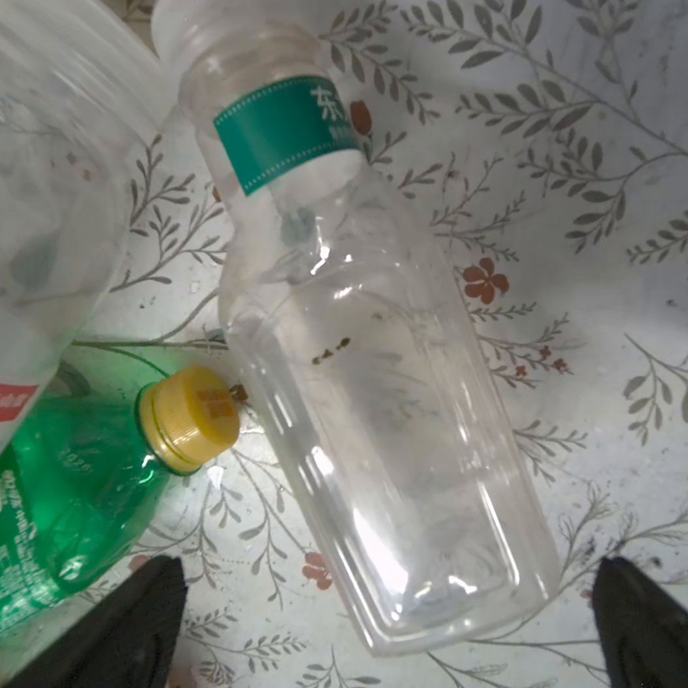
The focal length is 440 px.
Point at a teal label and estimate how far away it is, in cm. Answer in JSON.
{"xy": [288, 124], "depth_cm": 10.6}
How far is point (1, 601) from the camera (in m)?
0.135
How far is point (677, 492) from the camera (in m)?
0.161
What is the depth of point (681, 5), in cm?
12.6
